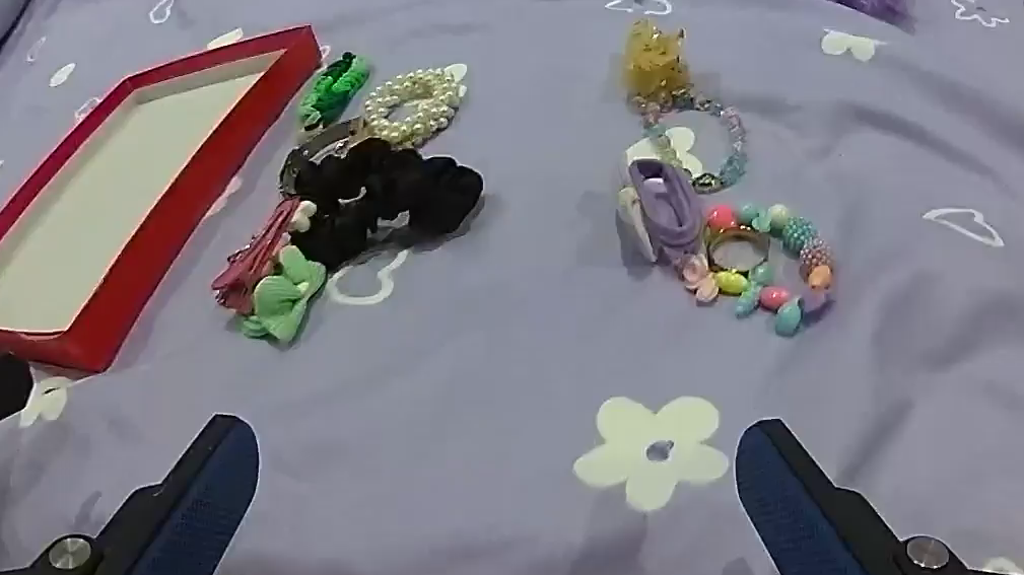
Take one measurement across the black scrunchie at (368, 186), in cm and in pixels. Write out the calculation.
Real size ≈ 7.0 cm
Opposite edges: (311, 217), (467, 167)
Apparent size = √((467 − 311)² + (217 − 167)²) = 164 px
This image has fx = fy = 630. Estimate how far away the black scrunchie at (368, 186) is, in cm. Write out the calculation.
Distance from the camera = focal length × real size / apparent size = 630 × 7.0 / 164 = 26.9 cm
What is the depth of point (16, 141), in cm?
47.6
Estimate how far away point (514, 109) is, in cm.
32.8
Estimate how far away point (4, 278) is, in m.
0.316
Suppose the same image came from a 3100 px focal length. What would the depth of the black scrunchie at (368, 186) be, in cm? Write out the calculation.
Distance from the camera = focal length × real size / apparent size = 3100 × 7.0 / 164 = 132.3 cm
